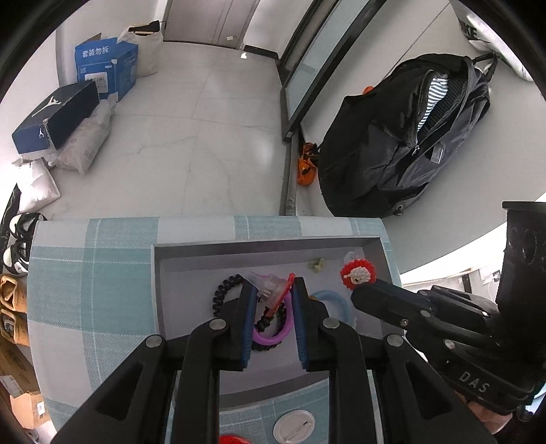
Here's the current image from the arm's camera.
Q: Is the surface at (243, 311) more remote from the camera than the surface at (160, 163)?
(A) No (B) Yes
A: (A)
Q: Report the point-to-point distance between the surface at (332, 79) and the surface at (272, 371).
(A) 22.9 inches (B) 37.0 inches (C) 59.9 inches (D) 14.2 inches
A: (B)
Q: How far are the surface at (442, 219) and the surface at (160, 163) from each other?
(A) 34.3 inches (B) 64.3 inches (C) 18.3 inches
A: (A)
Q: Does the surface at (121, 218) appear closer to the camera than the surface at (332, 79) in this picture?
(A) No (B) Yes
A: (B)
